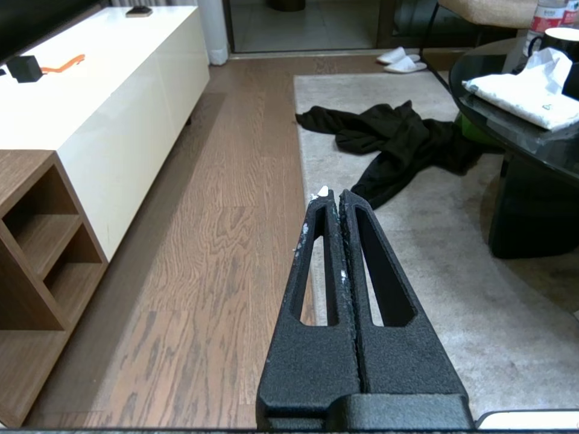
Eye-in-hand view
The image puts point column 157, row 187 at a depth of 4.4 feet.
The image puts point column 181, row 91 at a depth of 4.7 feet.
The image puts point column 353, row 120 at a depth of 4.9 feet.
The image puts point column 84, row 365 at a depth of 2.8 feet.
The image puts point column 2, row 413 at a depth of 2.0 feet.
The image puts point column 191, row 226 at a depth of 3.9 feet.
Point column 370, row 85 sits 6.5 feet from the camera.
